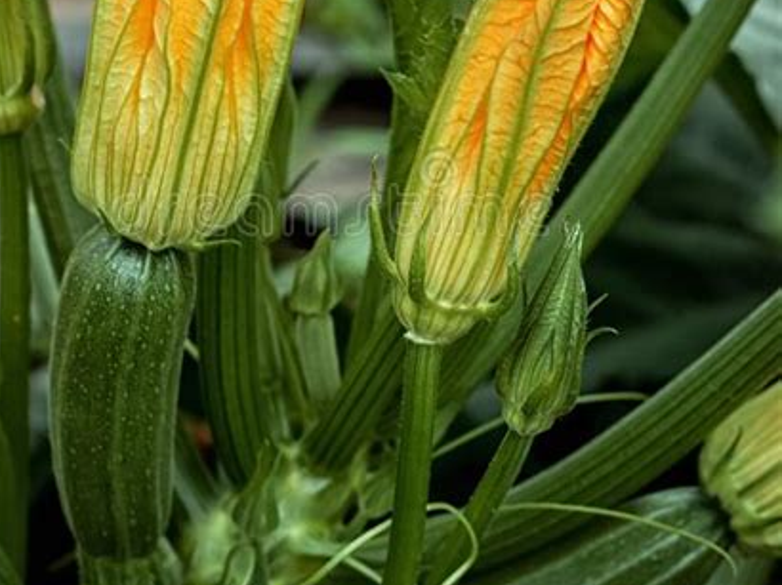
The zucchini flower at (527, 77) has a depth from the camera of 71 cm.
The camera is separated from the green stem at (14, 332) by 83 cm.
The 3D distance between the spot at pixel (737, 273) and the young green zucchini at (121, 425) comes to 50 cm.
In camera coordinates, the spot at pixel (82, 450) has a depth of 79 cm.
The distance between the lens and the young green zucchini at (121, 425) is 78 cm.
